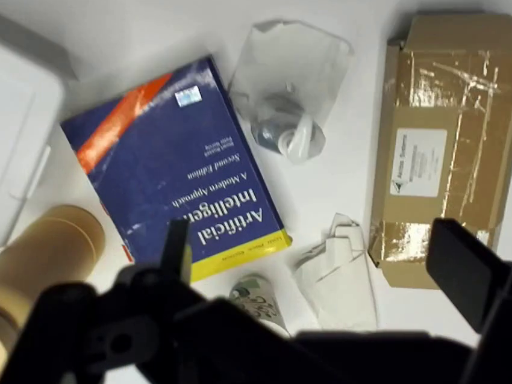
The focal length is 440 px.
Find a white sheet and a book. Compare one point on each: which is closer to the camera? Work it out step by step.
White sheet: at (341, 286), depth ≈ 59.2 cm
Book: at (174, 146), depth ≈ 49.4 cm
Compare the depths: 49.4 < 59.2
Answer: book
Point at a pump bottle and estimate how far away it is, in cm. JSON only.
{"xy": [272, 129], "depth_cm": 47.2}
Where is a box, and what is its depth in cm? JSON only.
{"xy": [457, 146], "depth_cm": 46.8}
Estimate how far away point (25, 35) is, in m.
0.509
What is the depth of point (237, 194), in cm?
50.9
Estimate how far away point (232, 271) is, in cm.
59.0
